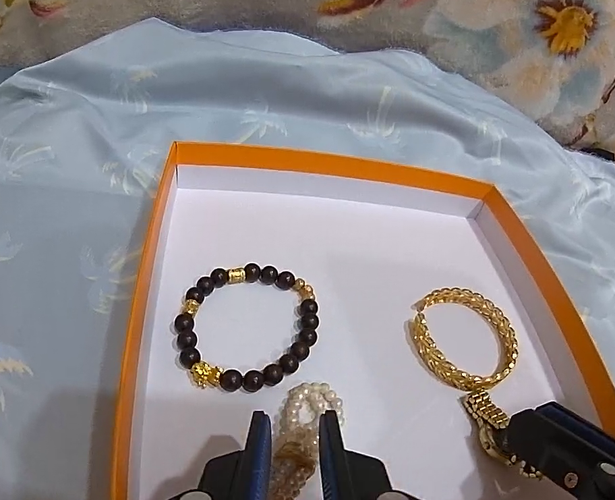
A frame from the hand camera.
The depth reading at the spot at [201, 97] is 28cm.
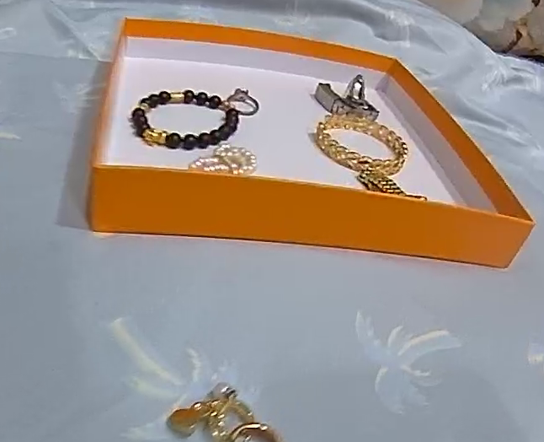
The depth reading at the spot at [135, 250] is 19cm.
